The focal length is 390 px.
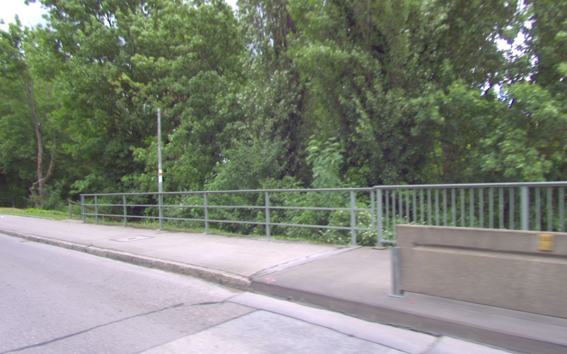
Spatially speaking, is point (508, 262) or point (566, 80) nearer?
point (566, 80)

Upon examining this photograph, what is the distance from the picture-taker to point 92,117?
22.0 m

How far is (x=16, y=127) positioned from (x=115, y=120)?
20403mm

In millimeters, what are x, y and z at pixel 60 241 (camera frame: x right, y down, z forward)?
(-6130, 1739, 10929)

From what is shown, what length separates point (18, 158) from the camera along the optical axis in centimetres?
3335

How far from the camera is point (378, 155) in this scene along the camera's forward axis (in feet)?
34.9

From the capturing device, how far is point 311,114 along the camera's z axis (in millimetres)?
15489

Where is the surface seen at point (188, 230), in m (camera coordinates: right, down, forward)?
(-2.84, 1.56, 11.74)

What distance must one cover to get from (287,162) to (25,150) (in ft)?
87.4

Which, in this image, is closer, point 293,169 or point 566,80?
point 566,80

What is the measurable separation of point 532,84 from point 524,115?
832mm

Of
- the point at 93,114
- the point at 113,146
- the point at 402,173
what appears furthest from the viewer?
the point at 93,114

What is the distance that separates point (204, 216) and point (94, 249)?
4.31 m

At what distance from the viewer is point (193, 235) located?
10472 millimetres

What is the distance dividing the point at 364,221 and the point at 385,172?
2343 mm

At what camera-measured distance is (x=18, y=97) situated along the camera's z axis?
3127 cm

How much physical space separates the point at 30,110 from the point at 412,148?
32.7 meters

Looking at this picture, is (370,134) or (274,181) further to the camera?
(274,181)

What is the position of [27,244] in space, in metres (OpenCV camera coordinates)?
(-7.16, 1.85, 11.15)

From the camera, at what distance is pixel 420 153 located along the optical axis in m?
10.6

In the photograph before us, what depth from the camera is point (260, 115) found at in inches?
599

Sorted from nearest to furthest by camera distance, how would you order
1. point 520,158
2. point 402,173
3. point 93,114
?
point 520,158 < point 402,173 < point 93,114

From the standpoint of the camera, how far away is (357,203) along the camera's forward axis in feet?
31.5
